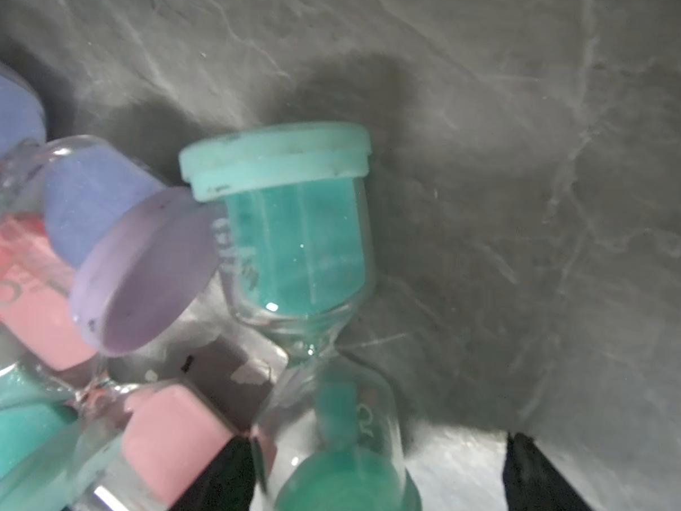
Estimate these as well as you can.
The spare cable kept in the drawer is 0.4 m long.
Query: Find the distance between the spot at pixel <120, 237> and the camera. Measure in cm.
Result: Approximately 8.7 cm.
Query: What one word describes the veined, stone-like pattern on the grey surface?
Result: marbled
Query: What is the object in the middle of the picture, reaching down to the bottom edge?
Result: a sand timer
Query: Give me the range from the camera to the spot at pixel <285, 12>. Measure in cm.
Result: Estimated at 10.8 cm.
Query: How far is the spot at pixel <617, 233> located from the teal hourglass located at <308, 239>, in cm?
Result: It's about 8.6 cm.
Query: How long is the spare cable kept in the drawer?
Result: The spare cable is 0.4 m long.
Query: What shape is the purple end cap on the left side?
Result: round and flat
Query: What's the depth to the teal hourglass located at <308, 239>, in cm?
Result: 9.1 cm or so.
